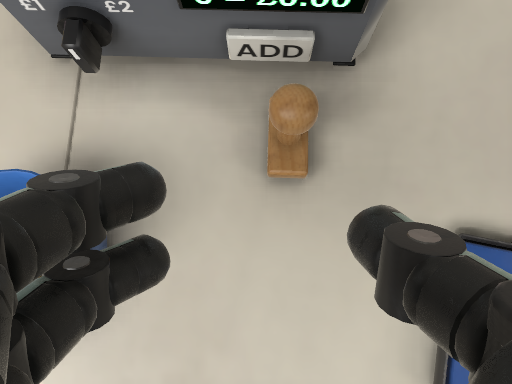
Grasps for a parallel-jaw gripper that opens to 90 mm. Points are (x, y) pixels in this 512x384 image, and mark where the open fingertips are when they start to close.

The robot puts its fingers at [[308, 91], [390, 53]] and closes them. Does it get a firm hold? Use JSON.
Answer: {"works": false, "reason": "misses"}

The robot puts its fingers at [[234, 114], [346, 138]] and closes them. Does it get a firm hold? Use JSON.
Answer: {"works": true}

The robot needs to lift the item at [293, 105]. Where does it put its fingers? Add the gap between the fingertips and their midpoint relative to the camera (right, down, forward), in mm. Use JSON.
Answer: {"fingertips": [[253, 112], [329, 127]], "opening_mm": 52, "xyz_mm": [24, -48, 262]}

